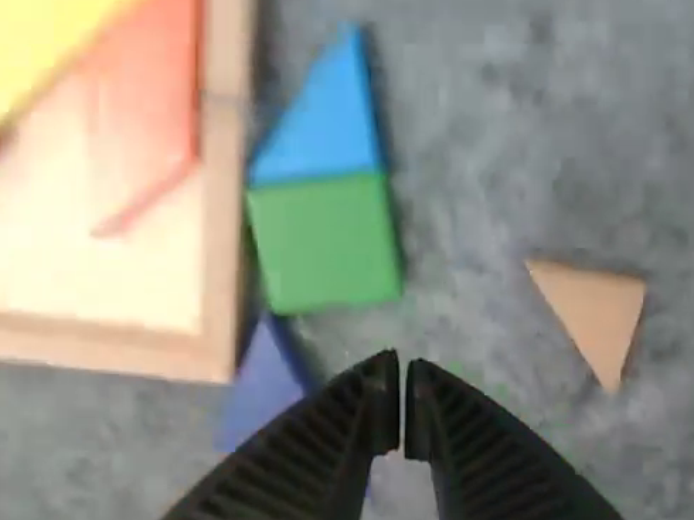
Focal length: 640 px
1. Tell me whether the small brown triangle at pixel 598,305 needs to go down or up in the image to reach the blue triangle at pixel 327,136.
up
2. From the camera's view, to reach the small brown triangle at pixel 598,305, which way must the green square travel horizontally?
right
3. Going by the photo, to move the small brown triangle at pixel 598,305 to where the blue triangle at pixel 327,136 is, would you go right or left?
left
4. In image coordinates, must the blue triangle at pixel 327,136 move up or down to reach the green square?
down
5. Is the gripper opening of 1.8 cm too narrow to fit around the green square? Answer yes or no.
Yes
